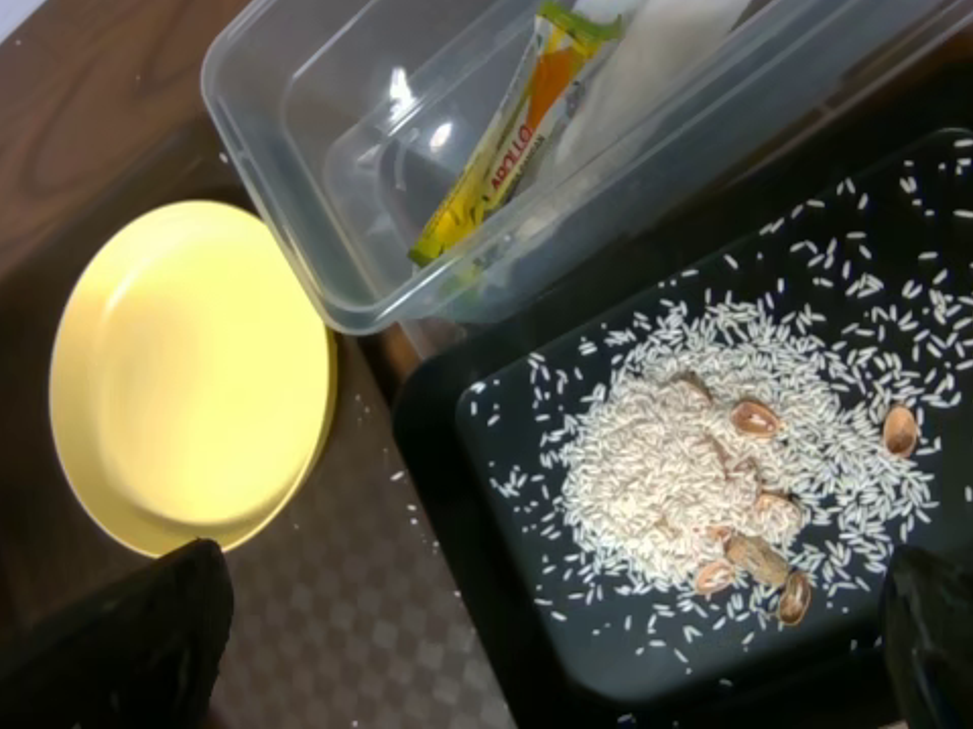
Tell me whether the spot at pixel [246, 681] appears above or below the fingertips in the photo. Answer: below
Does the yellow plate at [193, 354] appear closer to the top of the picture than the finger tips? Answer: yes
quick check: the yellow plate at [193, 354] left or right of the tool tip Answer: left
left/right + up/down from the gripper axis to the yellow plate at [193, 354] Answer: left by 194 mm, down by 74 mm
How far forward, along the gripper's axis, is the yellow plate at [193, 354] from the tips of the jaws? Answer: roughly 253 mm
